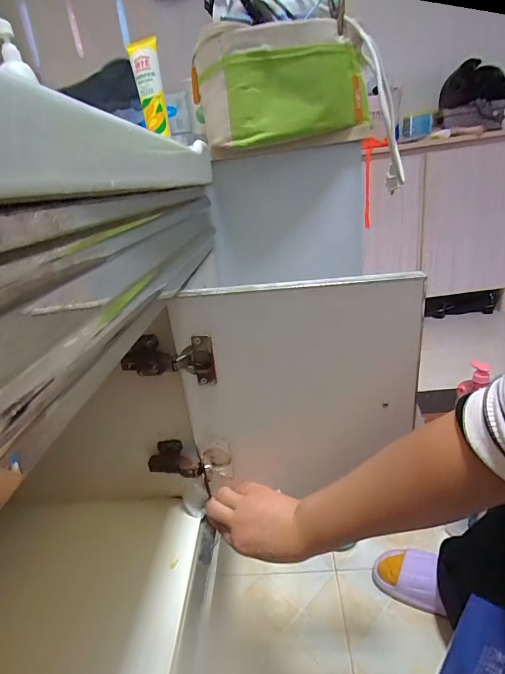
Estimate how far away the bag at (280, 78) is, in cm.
56.9
